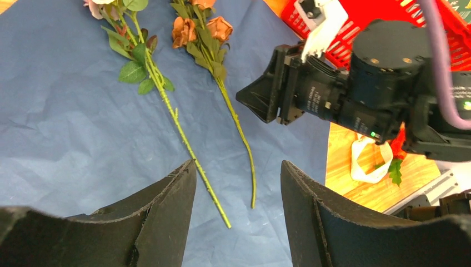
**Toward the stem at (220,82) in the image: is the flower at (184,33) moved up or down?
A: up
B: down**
B

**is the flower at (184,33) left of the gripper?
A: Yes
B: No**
A

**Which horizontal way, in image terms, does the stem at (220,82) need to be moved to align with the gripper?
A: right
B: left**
A

